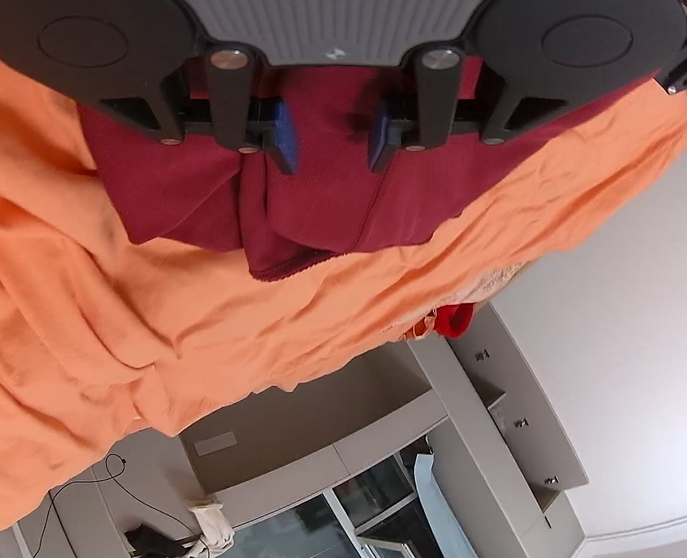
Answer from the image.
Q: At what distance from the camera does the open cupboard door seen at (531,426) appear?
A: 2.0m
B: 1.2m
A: A: 2.0m
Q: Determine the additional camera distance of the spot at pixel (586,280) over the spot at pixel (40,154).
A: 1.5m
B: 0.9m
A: A: 1.5m
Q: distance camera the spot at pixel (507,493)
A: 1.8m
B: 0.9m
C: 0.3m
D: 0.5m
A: A: 1.8m
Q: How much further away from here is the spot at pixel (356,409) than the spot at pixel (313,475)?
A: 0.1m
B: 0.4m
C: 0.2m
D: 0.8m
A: D: 0.8m
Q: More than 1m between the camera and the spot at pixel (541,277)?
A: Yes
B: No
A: A: Yes
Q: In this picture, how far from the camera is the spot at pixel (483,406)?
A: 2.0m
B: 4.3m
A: A: 2.0m
